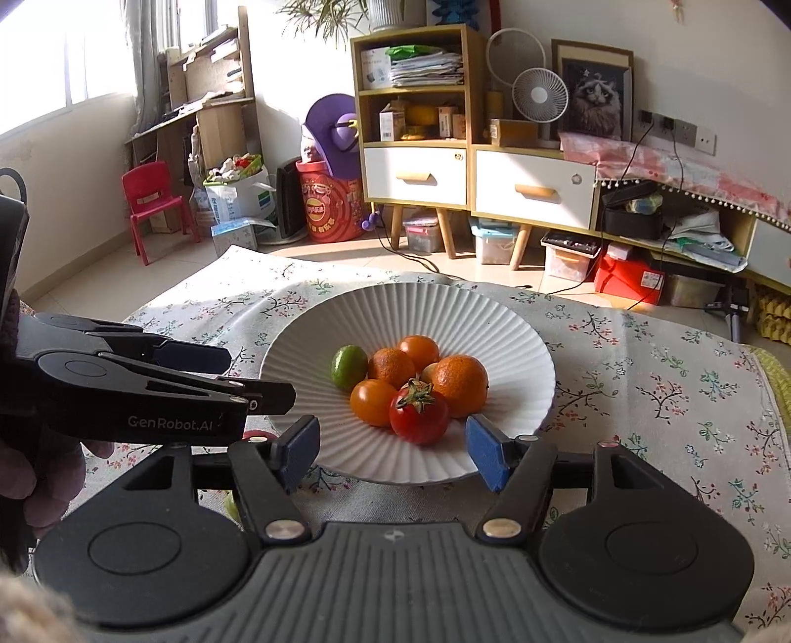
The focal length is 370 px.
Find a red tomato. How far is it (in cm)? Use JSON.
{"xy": [418, 411], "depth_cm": 19.7}
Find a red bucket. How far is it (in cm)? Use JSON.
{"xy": [333, 202], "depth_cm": 133.7}
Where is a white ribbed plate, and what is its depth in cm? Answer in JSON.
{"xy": [372, 318], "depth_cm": 32.0}
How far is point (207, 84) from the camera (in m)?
1.555
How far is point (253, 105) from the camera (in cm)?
148.5
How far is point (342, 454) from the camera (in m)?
0.199
